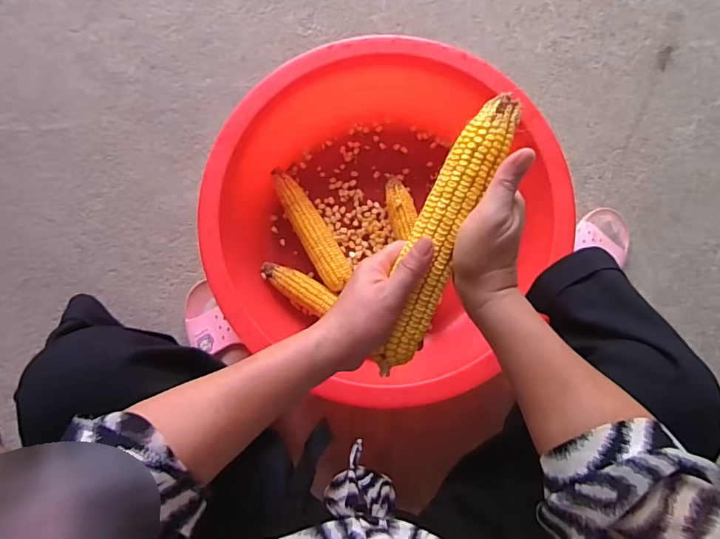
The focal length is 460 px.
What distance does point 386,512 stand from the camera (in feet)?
1.408

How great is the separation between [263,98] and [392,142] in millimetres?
235

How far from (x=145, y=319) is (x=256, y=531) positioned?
478 mm

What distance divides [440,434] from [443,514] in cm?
27.3

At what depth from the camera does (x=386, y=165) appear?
798 mm

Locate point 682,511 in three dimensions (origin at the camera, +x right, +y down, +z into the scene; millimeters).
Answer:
(191, 143, 275)

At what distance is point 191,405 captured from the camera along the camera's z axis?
0.331m

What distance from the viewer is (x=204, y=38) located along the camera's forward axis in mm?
834

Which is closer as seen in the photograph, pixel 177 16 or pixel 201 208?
pixel 201 208

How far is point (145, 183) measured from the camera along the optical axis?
815 mm

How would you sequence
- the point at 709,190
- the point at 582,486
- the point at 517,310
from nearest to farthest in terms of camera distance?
the point at 582,486 → the point at 517,310 → the point at 709,190

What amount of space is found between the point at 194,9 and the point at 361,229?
50.7 cm

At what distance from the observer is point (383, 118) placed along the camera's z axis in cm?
80.0

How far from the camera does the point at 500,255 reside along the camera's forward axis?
34.6 cm

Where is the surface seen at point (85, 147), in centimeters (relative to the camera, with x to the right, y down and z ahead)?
(-48.5, -21.6, 82.1)

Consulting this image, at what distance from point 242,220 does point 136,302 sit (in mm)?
250

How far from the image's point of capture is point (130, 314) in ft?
2.576

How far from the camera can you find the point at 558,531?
0.321 m

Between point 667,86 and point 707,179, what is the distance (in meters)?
0.176

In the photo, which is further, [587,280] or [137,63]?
[137,63]

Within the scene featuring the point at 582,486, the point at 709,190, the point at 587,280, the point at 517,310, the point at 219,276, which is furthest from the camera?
the point at 709,190

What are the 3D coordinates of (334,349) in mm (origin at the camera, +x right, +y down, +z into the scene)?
(-20, 62, 360)

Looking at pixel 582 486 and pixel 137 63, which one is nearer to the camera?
pixel 582 486
